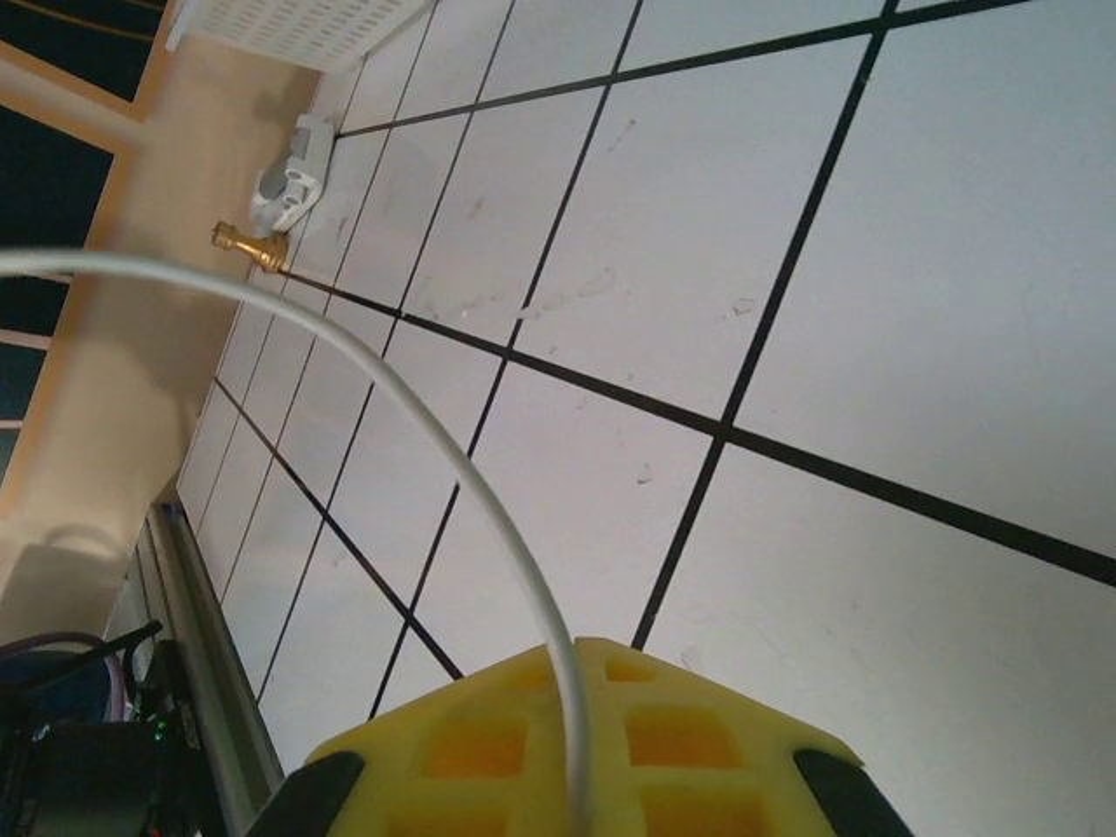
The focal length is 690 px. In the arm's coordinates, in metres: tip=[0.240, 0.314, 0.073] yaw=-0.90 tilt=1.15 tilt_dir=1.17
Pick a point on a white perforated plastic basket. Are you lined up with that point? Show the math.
White perforated plastic basket: pixel (326, 35)
Going straight down, the gripper lands at: (811, 702)
Error right in the image: about -0.218 m
Error up in the image: about 0.393 m
Image right, in the arm's axes = (cos(yaw), sin(yaw)) = (cos(-0.90), sin(-0.90)) = (0.622, -0.783)
Image up, in the arm's axes = (-sin(yaw), cos(yaw)) = (0.783, 0.622)
Move = error right * image right + error up * image up = -0.218 * (0.622, -0.783) + 0.393 * (0.783, 0.622) = (0.172, 0.415) m
Target = tip + move = (0.240, 0.314) + (0.172, 0.415) = (0.412, 0.729) m
Distance to move = sqrt(0.172^2 + 0.415^2) = 0.449 m
Lined up (within 0.02 m)? 0.449 >= 0.02, so no
